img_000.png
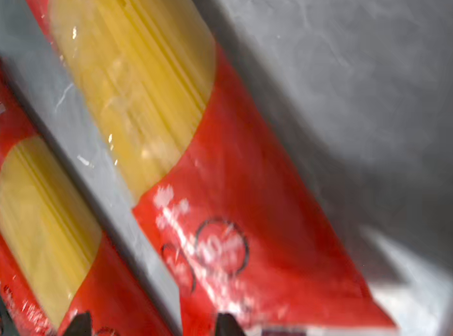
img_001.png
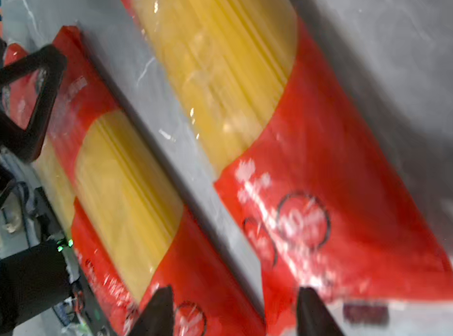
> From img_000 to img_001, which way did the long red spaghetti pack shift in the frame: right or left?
Right.
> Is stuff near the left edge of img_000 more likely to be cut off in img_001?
No.
